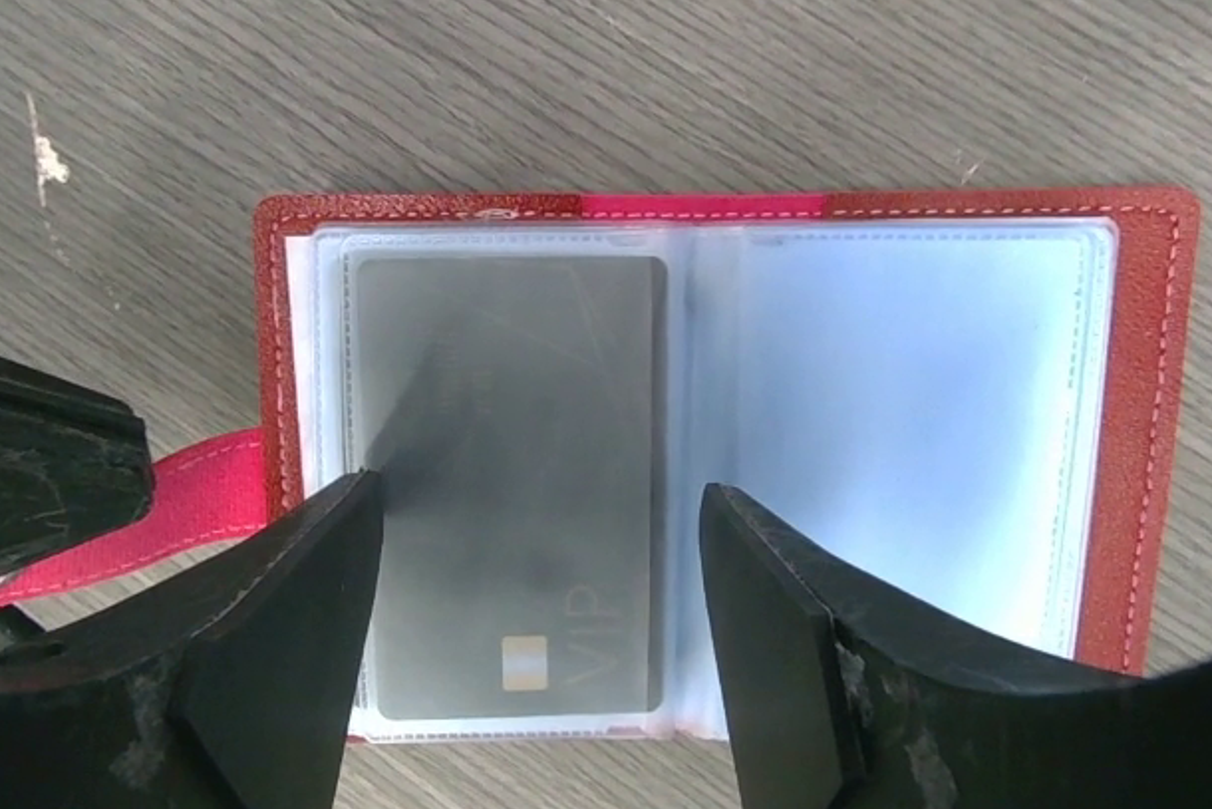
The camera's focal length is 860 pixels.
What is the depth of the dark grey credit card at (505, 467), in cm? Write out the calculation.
Real span ≈ 8.5 cm
Edge pixels: (505, 257), (505, 716)
Span in the image = 716 - 257 = 459 px
Distance = focal length × real span / span in the image = 860 × 8.5 / 459 = 15.9 cm
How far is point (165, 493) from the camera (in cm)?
15.4
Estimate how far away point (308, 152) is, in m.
0.17
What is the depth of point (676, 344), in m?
0.15
